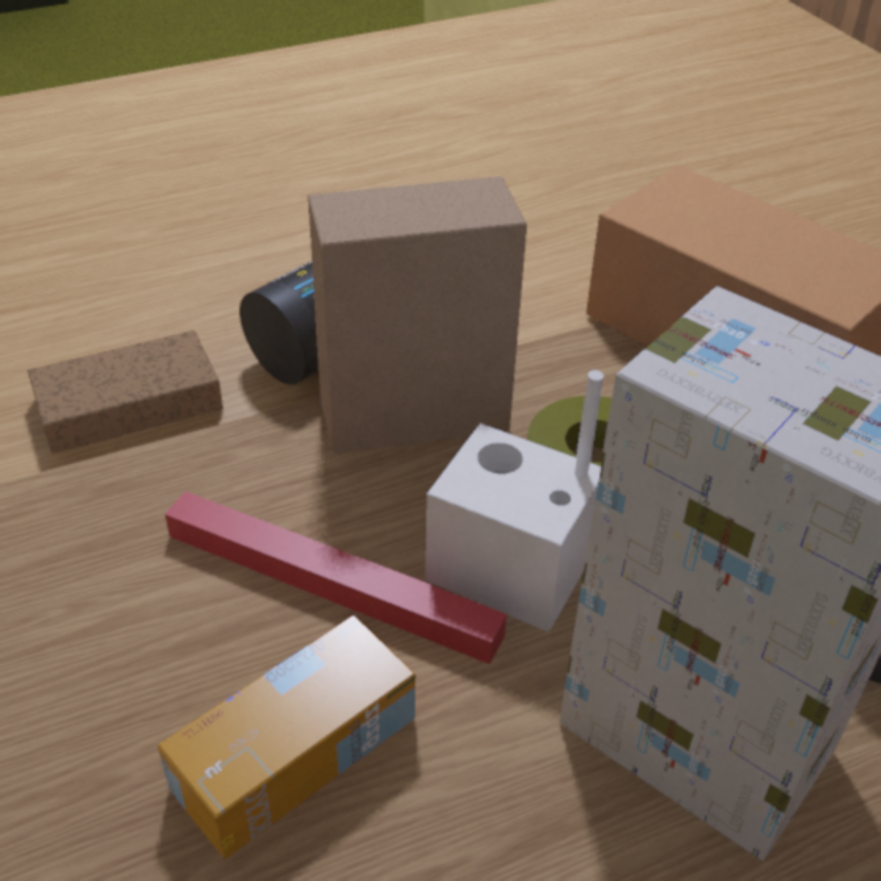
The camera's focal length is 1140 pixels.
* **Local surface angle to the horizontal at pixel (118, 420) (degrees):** 90
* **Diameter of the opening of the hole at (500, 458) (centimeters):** 2
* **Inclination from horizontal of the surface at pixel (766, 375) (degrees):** 0
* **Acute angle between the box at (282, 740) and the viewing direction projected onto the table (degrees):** 47
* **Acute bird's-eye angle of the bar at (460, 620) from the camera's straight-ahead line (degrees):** 66
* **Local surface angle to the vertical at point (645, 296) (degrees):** 0
